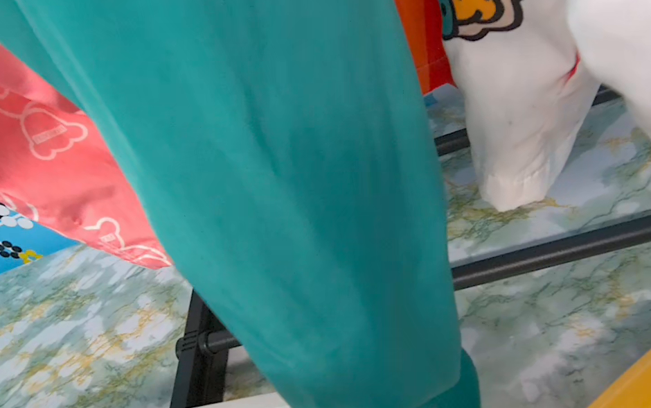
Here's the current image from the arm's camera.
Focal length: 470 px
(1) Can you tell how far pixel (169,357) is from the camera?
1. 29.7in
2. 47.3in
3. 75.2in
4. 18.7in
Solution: 4
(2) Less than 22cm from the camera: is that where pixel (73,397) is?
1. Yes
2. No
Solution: 2
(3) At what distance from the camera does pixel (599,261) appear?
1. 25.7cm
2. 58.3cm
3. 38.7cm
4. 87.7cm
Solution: 3
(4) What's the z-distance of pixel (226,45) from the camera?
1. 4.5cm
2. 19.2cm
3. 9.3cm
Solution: 3
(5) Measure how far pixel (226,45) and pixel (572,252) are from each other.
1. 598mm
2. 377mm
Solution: 2
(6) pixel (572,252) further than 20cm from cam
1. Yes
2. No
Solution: 1
